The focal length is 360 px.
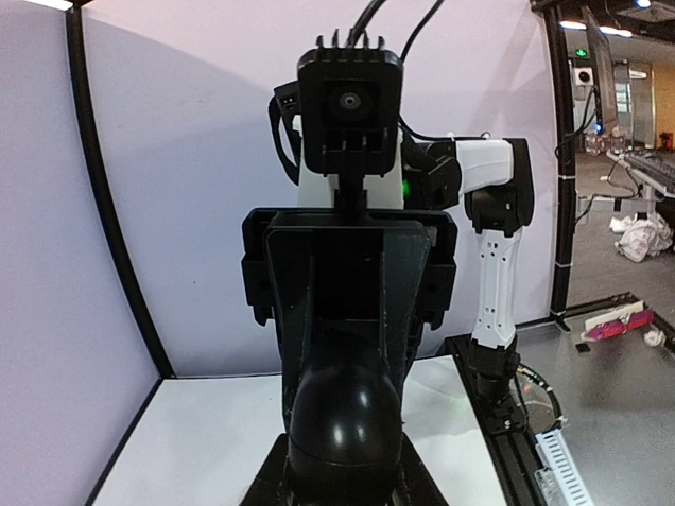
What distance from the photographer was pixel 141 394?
2.496 feet

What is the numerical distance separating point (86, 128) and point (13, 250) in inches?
12.92

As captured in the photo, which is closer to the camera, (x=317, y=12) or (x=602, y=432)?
(x=602, y=432)

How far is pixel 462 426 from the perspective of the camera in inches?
22.12

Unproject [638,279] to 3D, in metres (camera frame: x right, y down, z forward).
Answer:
(2.150, 0.184, 1.982)

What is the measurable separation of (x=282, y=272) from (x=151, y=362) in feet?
2.880

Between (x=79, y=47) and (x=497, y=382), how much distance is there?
108.2 cm

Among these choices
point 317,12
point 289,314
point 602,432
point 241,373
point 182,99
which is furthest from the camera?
point 241,373

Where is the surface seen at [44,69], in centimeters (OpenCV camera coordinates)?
(-59.1, -37.5, 50.2)

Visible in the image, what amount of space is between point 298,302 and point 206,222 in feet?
2.180

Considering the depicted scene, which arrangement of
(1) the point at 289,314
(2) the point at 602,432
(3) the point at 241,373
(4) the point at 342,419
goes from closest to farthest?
(4) the point at 342,419 → (1) the point at 289,314 → (2) the point at 602,432 → (3) the point at 241,373

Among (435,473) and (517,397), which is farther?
(517,397)

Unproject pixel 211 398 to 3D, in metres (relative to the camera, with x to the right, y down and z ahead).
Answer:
(-0.281, 0.326, 0.740)

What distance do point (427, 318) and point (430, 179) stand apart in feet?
0.375

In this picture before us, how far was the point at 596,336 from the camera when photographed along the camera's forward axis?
665mm

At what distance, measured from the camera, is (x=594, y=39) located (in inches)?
19.00

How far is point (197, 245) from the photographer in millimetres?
752

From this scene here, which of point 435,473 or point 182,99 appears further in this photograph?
point 182,99

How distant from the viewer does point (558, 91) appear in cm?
60.1

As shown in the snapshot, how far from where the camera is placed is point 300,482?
0.066 m

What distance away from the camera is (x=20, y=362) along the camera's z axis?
0.427m

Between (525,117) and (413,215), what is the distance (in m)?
0.642

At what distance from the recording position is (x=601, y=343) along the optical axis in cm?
65.1
